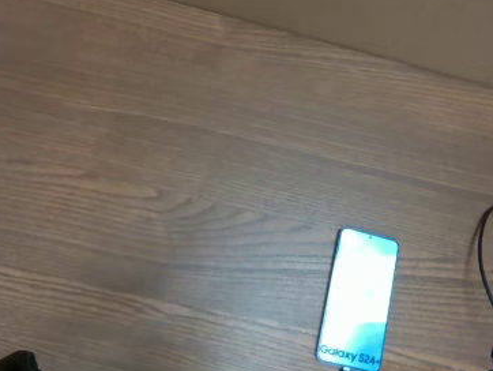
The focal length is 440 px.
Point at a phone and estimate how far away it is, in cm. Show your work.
Pixel: (353, 334)
Opposite edges: (347, 366), (372, 234)
Size in the image = sqrt((372 - 347)^2 + (366 - 234)^2) = 134 px
Actual size ≈ 15.7 cm
Distance from the camera = focal length * actual size / size in the image = 440 * 15.7 / 134 = 51.6 cm
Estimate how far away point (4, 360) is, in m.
0.083
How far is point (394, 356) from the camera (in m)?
0.512
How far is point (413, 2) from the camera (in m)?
0.509
